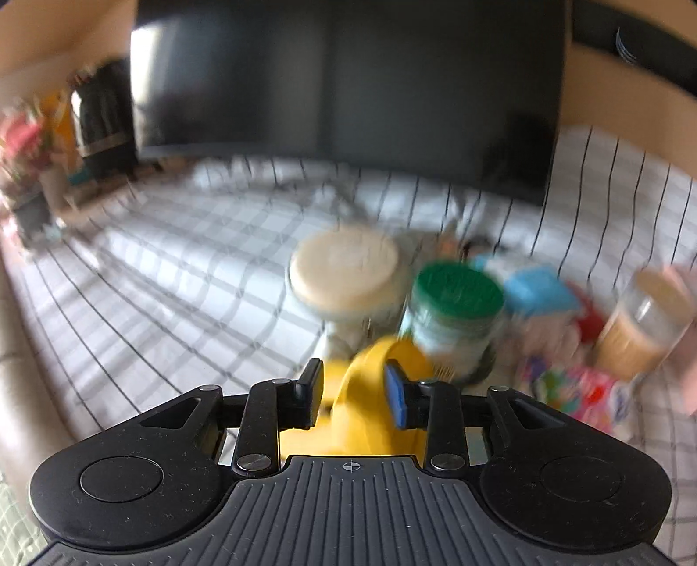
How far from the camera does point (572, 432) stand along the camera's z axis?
0.196 feet

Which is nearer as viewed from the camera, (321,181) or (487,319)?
(487,319)

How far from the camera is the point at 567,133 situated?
343 mm

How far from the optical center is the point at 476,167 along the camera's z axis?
314 mm

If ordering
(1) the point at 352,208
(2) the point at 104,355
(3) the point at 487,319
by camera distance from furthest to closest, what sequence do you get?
(1) the point at 352,208, (2) the point at 104,355, (3) the point at 487,319

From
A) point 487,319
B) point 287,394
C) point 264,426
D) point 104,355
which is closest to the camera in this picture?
point 264,426

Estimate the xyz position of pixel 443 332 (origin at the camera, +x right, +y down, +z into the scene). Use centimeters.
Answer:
(6.0, 3.2, 19.9)

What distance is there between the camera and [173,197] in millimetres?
436

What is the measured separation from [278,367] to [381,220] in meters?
0.23

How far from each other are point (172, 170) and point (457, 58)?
66.3 cm

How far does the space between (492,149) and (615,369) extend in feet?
0.80

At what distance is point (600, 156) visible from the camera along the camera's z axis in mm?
332

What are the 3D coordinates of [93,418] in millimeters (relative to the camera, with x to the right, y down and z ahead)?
(-231, 120, 206)

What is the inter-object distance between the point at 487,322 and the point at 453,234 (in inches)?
8.03

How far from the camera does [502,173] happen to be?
0.994 feet

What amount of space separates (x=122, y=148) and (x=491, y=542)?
2.719 ft

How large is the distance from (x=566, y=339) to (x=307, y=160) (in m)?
0.37

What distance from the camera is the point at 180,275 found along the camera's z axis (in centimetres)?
33.8

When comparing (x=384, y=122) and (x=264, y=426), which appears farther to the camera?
(x=384, y=122)

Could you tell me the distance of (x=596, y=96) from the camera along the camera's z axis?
0.956 feet

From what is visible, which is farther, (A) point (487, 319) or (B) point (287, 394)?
(A) point (487, 319)

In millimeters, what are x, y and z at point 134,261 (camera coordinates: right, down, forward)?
(-290, -30, 371)

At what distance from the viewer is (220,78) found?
390mm
